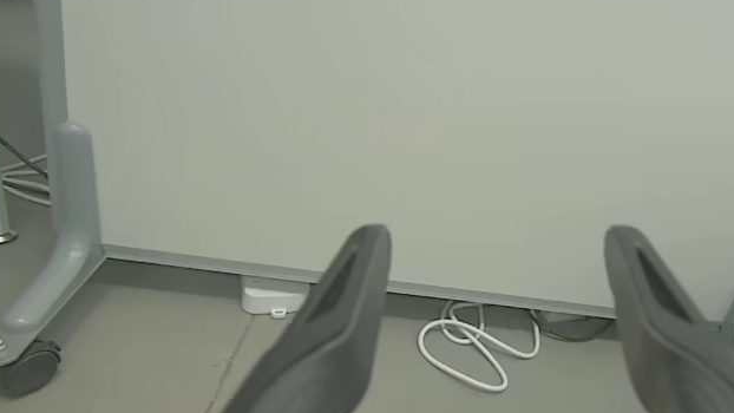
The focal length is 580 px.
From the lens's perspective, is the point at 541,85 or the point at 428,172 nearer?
the point at 541,85

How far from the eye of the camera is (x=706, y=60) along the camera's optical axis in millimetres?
634

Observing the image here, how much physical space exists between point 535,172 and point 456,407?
1.070 ft

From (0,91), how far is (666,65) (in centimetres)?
140.2

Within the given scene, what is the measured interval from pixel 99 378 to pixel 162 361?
6.6 centimetres

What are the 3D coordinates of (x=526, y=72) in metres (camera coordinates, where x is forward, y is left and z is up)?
(0.671, -0.189, 0.163)

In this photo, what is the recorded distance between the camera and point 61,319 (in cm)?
83.9

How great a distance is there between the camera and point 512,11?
2.097 ft

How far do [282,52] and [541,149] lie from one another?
32.9 cm

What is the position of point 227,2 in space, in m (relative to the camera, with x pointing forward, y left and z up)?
(0.678, 0.147, 0.222)

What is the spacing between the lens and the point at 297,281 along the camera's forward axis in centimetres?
85.3

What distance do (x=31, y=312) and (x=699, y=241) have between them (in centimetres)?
84.4

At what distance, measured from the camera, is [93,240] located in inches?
33.01

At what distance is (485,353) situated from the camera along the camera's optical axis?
0.837 metres

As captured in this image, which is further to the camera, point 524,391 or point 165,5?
point 524,391

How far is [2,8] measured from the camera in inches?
76.43

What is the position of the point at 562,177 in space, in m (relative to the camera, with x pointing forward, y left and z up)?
(0.734, -0.256, 0.039)

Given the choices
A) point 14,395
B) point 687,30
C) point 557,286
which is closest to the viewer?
point 687,30

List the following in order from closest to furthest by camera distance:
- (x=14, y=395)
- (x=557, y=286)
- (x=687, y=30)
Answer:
(x=687, y=30), (x=14, y=395), (x=557, y=286)

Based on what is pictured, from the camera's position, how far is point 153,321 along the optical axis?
2.792ft

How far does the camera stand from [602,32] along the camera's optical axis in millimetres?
636

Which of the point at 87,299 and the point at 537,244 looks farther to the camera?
the point at 87,299

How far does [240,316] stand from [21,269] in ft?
0.999
